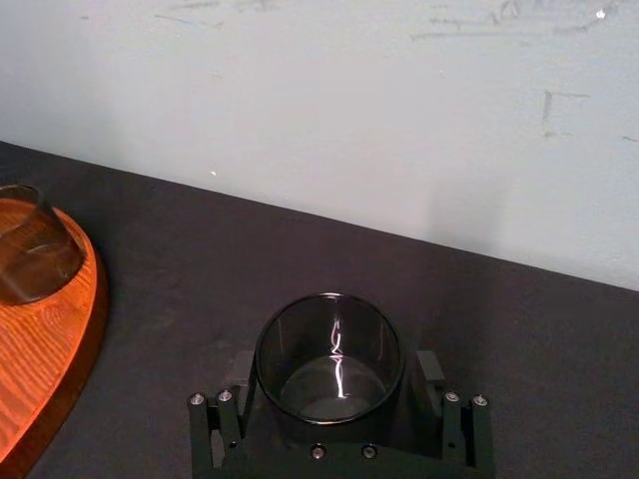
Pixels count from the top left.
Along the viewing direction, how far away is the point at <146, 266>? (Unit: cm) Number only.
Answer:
31.2
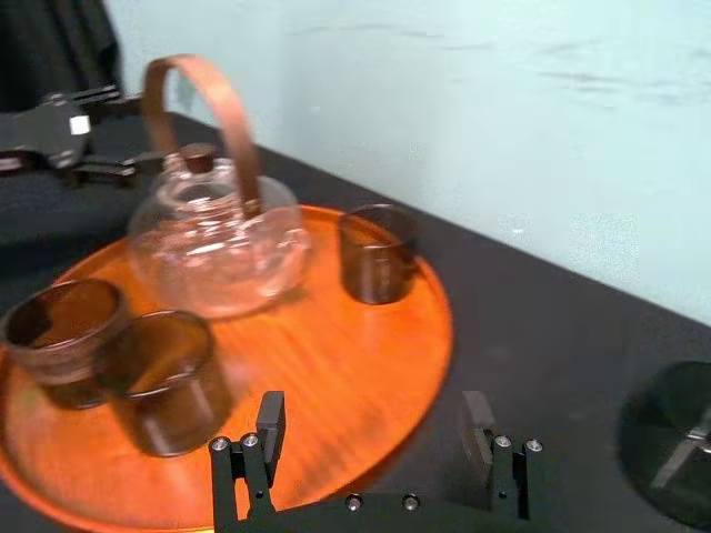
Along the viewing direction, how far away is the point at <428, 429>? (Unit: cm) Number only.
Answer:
27.2
